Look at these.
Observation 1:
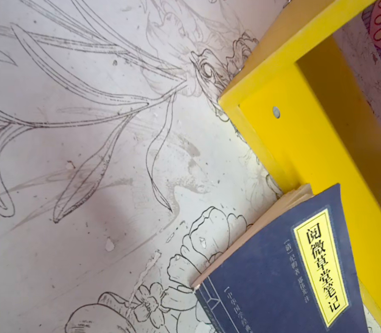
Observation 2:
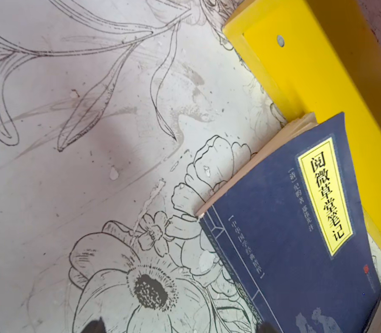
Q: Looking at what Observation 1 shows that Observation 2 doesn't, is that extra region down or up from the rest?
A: up
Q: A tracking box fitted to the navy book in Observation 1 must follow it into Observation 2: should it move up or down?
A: up
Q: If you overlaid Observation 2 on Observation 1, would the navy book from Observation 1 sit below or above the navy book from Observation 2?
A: below
